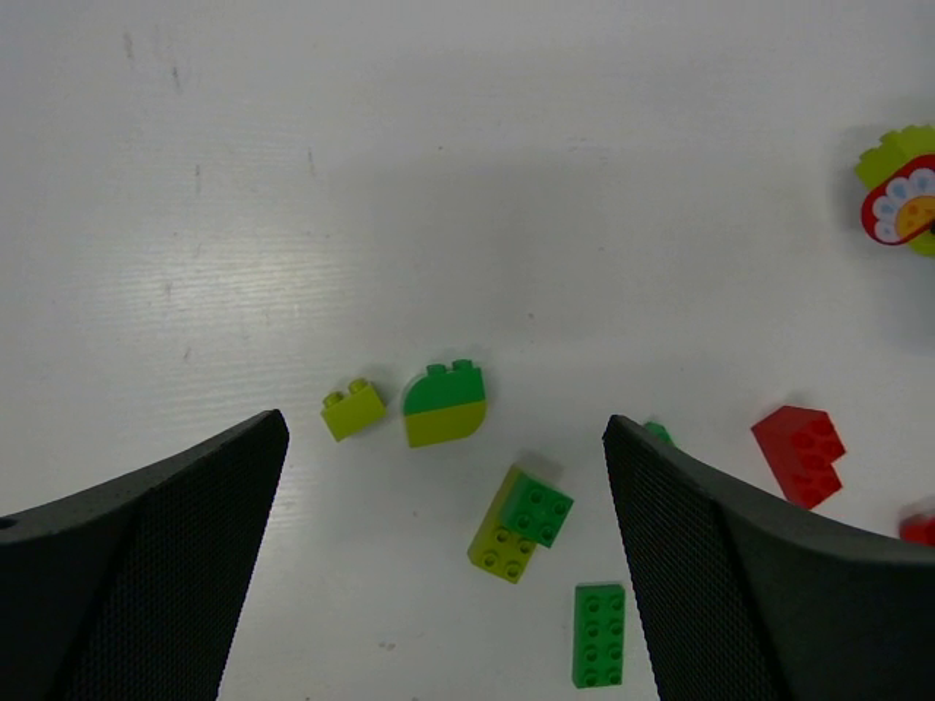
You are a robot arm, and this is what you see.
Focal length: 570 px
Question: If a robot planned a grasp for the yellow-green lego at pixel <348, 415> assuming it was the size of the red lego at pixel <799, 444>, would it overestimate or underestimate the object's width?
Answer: overestimate

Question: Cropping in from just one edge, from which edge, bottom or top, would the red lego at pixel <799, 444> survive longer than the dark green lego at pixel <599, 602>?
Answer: bottom

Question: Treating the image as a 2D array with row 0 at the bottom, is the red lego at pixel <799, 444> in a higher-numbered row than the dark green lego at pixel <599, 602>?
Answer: yes

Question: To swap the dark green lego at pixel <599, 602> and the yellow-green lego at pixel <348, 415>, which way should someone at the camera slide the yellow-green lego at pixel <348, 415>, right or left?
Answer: right

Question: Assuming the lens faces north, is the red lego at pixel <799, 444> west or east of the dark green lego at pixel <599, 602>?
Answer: east

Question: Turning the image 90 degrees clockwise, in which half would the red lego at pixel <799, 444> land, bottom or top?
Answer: bottom

